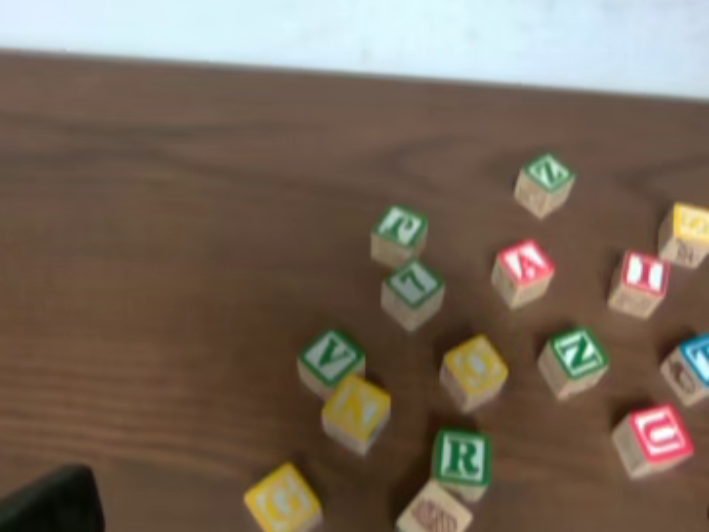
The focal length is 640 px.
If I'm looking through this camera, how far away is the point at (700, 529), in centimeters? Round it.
About 35 centimeters from the camera.

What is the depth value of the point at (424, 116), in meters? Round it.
0.53 meters or so.

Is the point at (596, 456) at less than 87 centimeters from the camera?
Yes.

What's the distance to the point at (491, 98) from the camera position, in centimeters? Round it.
Estimated at 55 centimeters.

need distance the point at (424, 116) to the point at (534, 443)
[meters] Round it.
Approximately 0.28 meters.

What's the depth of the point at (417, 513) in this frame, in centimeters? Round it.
Somewhere near 33 centimeters.

